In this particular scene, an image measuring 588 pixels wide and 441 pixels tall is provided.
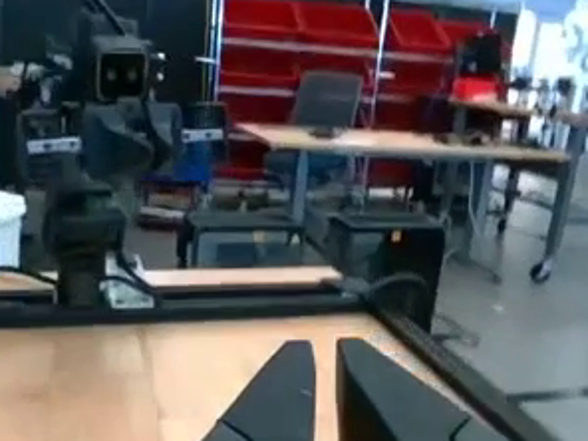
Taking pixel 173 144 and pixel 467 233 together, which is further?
pixel 467 233

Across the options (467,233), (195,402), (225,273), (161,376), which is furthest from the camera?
(467,233)

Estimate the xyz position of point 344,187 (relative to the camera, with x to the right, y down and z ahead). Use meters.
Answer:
(0.292, -0.189, 3.839)

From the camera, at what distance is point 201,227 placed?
98.89 inches

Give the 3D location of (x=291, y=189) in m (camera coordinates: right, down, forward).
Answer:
(-0.022, -0.163, 3.493)

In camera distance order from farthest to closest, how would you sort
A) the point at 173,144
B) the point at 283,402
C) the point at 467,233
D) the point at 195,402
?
the point at 467,233, the point at 195,402, the point at 173,144, the point at 283,402

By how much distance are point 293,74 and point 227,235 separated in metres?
1.880

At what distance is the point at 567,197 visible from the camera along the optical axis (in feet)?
12.156

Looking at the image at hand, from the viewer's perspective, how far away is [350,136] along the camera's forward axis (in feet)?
11.899

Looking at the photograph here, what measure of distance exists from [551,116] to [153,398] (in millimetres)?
3491

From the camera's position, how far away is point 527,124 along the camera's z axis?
3999 mm

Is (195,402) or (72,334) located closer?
(195,402)

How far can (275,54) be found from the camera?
4.084 metres

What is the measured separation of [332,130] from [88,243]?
3.189 metres

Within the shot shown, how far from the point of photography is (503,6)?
4.761 m

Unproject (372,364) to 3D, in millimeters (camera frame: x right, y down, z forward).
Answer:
(11, 21, 94)

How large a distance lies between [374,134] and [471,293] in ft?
3.536

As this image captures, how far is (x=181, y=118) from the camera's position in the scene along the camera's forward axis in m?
0.553

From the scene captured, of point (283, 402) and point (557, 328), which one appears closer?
point (283, 402)

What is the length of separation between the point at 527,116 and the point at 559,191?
483 millimetres

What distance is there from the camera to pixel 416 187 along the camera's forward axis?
13.889 feet

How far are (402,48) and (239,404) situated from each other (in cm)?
446.1

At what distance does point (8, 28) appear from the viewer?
138.81 inches
